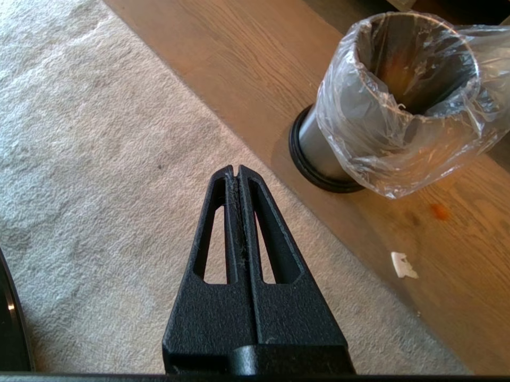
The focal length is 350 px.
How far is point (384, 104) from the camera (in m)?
0.492
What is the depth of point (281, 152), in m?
0.821
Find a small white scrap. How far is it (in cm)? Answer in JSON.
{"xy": [403, 264], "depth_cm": 74.6}
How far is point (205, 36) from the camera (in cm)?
92.3
